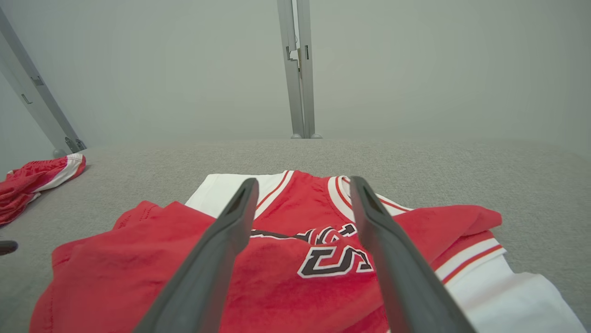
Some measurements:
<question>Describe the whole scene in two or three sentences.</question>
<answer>A red and white garment with dark, white-edged lettering lies spread out on a grey, speckled surface, with two blurry dark gripper fingers in front of it. Another red and white piece of fabric lies at the left edge. Behind them is a plain pale wall with metal strips.</answer>
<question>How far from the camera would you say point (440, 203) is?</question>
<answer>0.26m</answer>
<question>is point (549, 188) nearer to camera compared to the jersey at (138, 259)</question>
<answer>No</answer>
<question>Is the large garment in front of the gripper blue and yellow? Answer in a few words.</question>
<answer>No, it's red and white.</answer>
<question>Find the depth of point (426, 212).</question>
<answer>0.20m</answer>
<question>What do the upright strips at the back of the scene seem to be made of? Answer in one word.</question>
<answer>Metal</answer>
